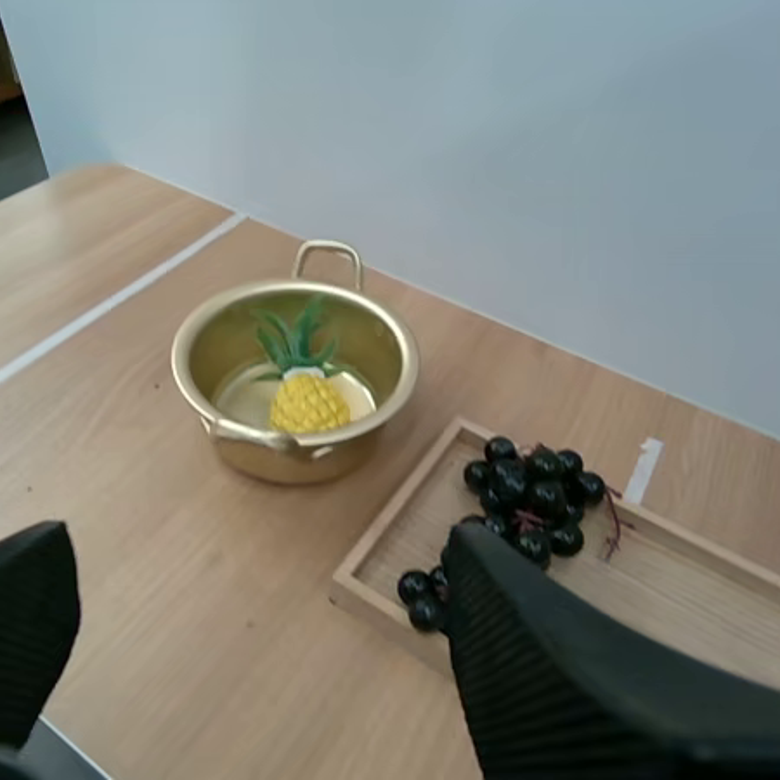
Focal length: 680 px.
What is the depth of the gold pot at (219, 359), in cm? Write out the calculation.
True size ≈ 15.9 cm
Edges: (247, 284), (358, 464)
Apparent size = √((358 − 247)² + (464 − 284)²) = 211 px
Distance = focal length × true size ÷ apparent size = 680 × 15.9 ÷ 211 = 51.2 cm
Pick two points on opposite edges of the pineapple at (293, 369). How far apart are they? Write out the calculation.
True size ≈ 5.0 cm
Edges: (264, 376), (328, 362)
Apparent size = √((328 − 264)² + (376 − 362)²) = 66 px
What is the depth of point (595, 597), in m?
0.402
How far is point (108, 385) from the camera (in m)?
0.523
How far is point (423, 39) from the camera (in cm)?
49.2
